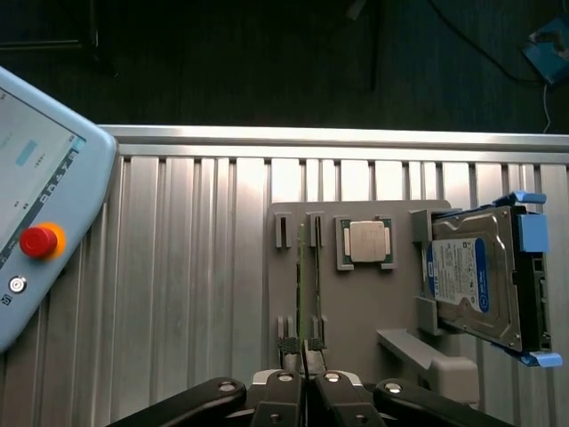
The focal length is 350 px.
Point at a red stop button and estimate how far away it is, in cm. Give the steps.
Location: (38, 240)
Endpoints: (38, 227), (38, 258)
Size in pixels = 258 − 227 = 31 px
Physical size ≈ 2.9 cm
Distance from the camera = focal length × physical size / size in pixels = 350 × 2.9 / 31 = 32.7 cm
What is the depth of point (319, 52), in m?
1.342
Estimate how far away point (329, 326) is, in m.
0.375
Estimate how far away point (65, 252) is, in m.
0.345
